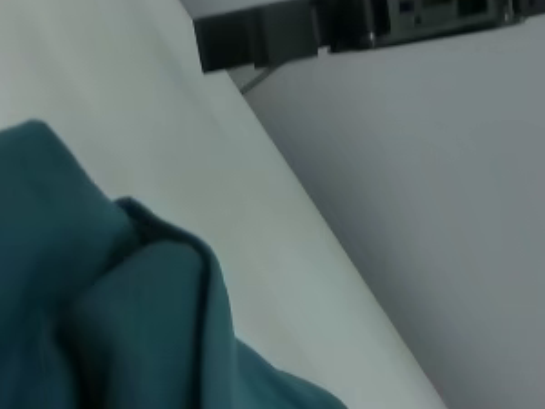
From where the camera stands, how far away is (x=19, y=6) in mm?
551

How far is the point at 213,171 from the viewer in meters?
0.654

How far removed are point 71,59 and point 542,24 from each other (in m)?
0.361

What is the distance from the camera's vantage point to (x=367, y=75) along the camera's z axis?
83.0 cm

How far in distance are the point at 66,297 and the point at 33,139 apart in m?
0.056

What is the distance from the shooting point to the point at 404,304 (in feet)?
2.710

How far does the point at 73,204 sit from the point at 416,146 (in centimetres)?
51.0

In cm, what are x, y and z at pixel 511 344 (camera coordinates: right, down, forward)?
(16.7, 10.0, 80.6)

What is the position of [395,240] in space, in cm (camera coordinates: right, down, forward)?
(8.9, 2.7, 82.6)

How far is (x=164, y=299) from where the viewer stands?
315mm

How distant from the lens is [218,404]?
0.962 feet

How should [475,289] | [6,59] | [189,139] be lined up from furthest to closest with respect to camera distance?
[475,289] > [189,139] > [6,59]

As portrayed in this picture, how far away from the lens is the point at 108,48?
0.634m

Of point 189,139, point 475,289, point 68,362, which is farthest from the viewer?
point 475,289

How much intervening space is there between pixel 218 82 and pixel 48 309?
0.495 m

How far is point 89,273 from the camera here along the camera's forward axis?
333 millimetres

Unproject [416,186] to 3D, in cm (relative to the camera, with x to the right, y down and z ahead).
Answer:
(10.3, -1.3, 82.0)

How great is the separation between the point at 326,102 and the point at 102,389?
22.40 inches

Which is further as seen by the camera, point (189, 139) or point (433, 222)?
point (433, 222)

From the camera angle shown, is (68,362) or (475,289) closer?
(68,362)

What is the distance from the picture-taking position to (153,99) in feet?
2.124

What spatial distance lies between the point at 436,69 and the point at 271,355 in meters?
0.336

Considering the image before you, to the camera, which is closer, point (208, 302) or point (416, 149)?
point (208, 302)
